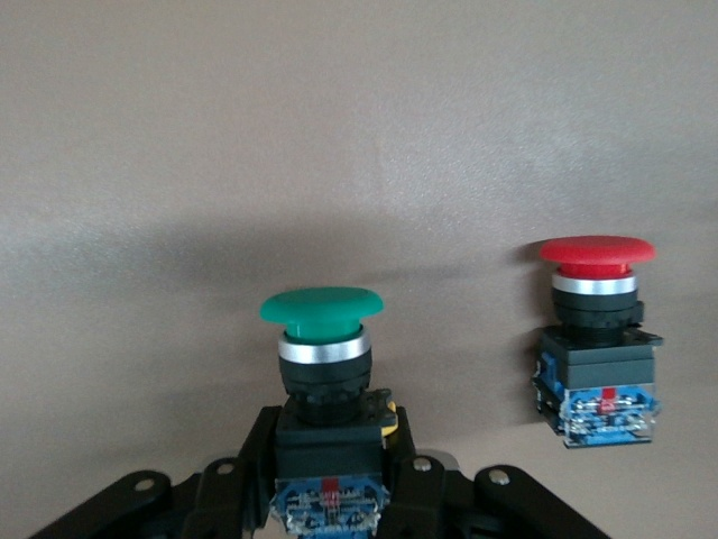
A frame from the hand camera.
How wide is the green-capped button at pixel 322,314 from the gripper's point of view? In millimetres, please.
32 mm.
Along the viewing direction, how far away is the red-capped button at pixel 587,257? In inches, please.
6.0 in.
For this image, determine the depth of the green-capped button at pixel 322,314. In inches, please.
5.1 in.
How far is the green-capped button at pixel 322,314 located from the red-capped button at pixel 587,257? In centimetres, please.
9.6 cm.
